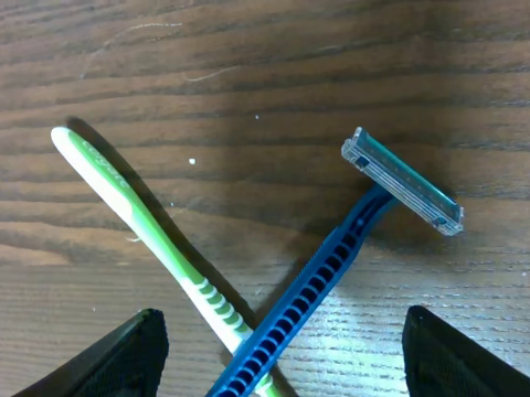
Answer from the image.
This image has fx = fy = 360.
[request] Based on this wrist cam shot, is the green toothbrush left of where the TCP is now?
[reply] yep
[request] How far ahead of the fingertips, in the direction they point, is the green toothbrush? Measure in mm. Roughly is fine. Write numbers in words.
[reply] sixty-seven millimetres
